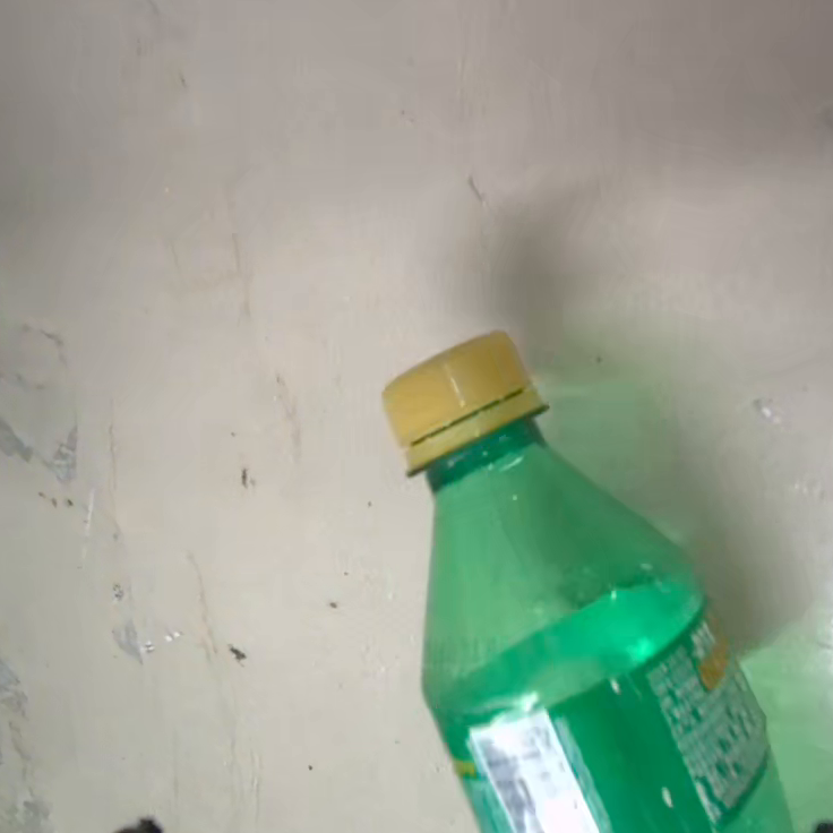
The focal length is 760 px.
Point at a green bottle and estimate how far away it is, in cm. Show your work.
Pixel: (584, 684)
Opposite edges: (472, 805), (750, 690)
Size in pixels = sqrt((750 - 472)**2 + (805 - 690)**2) = 301 px
True size ~ 5.6 cm
Distance from the camera = focal length * true size / size in pixels = 760 * 5.6 / 301 = 14.1 cm
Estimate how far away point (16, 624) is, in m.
0.343
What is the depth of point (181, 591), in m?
0.277
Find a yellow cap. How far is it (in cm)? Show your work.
Pixel: (471, 392)
Opposite edges: (393, 428), (523, 366)
Size in pixels = sqrt((523 - 393)**2 + (428 - 366)**2) = 144 px
True size ~ 2.8 cm
Distance from the camera = focal length * true size / size in pixels = 760 * 2.8 / 144 = 14.8 cm
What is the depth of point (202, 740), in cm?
29.4
